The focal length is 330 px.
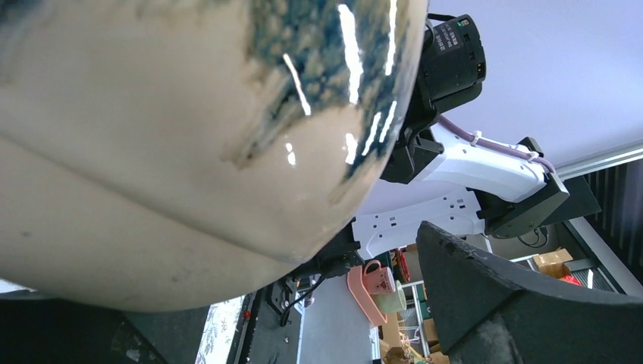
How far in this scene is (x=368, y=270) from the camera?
923mm

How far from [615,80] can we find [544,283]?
84.8 cm

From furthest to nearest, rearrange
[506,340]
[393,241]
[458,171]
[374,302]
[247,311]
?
[374,302] > [393,241] > [247,311] > [458,171] > [506,340]

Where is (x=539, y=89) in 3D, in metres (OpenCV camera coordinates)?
(0.464, -0.205, 0.692)

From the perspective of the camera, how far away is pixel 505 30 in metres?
0.629

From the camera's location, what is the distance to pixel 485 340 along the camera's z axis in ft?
0.282

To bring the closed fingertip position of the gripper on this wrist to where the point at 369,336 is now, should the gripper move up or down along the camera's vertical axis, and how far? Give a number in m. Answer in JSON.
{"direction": "down", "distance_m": 0.405}

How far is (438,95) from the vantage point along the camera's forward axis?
276mm

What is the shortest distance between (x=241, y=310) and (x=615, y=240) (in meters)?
4.549

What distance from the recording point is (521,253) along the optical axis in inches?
151.26

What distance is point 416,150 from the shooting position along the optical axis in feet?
1.048

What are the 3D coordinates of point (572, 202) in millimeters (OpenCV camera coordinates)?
(693, 48, 897)

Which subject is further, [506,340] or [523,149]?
[523,149]

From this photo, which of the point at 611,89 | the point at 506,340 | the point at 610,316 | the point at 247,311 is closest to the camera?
the point at 610,316

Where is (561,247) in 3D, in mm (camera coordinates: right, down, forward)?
(2974, 774, 4022)

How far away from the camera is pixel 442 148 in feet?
1.099

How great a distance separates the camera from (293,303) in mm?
549

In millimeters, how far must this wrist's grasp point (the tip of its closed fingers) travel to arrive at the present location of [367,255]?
387

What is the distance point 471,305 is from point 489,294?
0.012 metres

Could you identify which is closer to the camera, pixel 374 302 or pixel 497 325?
pixel 497 325

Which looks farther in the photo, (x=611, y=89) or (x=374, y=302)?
(x=374, y=302)

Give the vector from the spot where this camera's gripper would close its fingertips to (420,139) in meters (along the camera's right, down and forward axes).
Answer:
(0.099, -0.064, 0.176)

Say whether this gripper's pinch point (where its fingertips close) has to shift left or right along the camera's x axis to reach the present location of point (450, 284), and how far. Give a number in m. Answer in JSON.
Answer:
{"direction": "right", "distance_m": 0.045}

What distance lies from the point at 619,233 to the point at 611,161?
3.675 meters

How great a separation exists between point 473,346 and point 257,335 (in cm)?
42.3

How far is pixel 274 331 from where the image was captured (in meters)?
0.496

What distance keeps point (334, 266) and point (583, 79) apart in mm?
649
